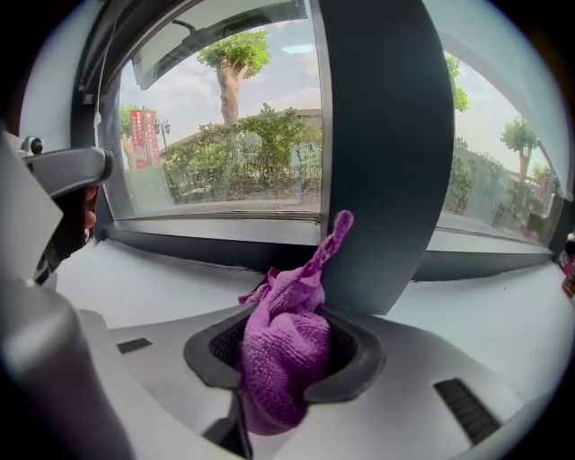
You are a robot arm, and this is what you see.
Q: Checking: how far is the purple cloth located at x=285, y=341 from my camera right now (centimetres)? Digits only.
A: 6.2
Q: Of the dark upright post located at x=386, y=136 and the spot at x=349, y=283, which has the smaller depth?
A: dark upright post located at x=386, y=136
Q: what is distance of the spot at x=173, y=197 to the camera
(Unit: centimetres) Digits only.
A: 25.8
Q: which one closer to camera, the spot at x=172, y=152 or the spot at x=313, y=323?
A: spot at x=313, y=323
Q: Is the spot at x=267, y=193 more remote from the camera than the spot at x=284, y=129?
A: yes
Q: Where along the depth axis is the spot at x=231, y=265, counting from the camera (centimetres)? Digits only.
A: 17.9
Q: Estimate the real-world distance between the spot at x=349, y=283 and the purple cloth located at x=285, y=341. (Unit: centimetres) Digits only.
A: 6.2
